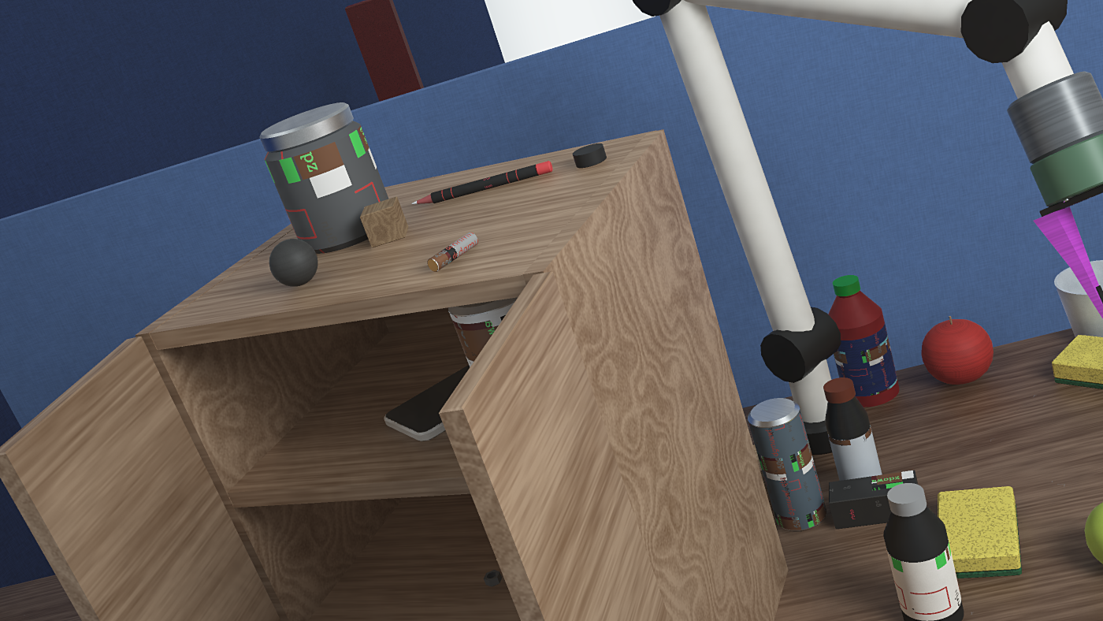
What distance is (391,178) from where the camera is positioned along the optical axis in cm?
169.1

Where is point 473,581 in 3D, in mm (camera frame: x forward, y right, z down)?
(972, -67, 232)

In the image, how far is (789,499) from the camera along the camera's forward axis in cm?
115.0

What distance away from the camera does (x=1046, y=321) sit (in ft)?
5.614

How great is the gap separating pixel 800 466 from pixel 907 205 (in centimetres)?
66.1

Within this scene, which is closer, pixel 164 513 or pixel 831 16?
pixel 164 513

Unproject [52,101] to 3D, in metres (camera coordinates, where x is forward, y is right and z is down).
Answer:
(3.771, -1.664, -0.697)

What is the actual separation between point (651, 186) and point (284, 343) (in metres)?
0.360

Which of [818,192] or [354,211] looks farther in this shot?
[818,192]

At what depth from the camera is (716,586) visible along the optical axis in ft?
3.055

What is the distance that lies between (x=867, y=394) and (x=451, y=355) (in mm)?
554

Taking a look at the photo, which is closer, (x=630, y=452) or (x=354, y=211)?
(x=630, y=452)

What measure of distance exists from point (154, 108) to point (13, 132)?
601 millimetres

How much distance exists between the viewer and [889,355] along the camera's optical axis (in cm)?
133.7

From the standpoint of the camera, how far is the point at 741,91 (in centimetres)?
160.6

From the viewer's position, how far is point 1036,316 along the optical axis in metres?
1.709

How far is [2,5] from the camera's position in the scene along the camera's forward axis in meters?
3.644
